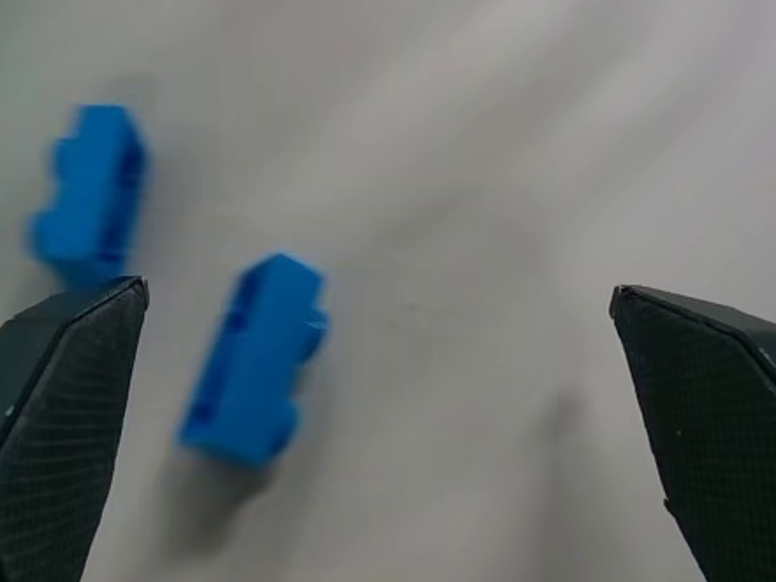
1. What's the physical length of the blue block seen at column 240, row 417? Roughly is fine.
0.03 m
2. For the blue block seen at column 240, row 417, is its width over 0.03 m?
No
